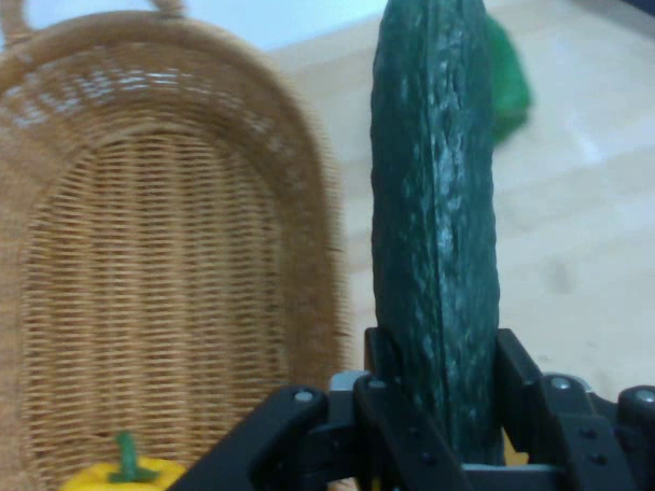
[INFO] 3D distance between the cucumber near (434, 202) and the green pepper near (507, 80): 234mm
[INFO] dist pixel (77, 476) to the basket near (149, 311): 102mm
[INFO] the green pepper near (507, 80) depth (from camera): 363mm
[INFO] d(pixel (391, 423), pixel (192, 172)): 330mm
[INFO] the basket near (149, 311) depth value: 412mm
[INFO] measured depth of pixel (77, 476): 362mm
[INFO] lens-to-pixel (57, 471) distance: 403mm
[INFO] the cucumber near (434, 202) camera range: 157mm
